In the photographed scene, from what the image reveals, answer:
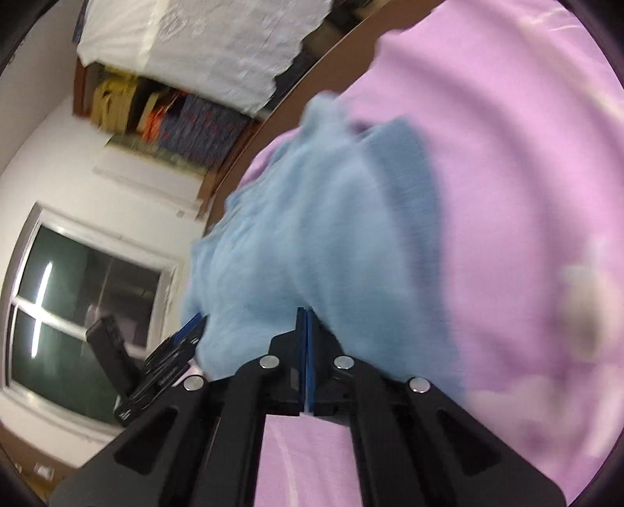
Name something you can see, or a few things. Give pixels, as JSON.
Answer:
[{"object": "window", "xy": [78, 312]}]

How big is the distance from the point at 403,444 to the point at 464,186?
0.364 feet

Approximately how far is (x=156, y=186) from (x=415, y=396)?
1595 mm

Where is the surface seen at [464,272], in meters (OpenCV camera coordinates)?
(0.066, 0.007, 0.086)

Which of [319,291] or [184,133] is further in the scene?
[184,133]

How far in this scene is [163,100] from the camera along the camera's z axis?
1.118 meters

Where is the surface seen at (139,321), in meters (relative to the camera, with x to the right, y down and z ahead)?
(-1.002, 0.401, 1.123)

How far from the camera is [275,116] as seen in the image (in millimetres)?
463

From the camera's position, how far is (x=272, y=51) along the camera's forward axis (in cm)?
69.6

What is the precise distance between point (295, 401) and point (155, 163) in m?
1.692

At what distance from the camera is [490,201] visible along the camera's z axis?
85mm

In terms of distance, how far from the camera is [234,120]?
1167 millimetres

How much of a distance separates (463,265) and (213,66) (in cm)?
112.4

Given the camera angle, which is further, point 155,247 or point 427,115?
point 155,247

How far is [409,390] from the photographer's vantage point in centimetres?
6.2

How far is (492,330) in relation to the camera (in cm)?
6.9

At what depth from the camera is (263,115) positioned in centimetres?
108.0

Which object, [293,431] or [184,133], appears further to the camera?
[184,133]
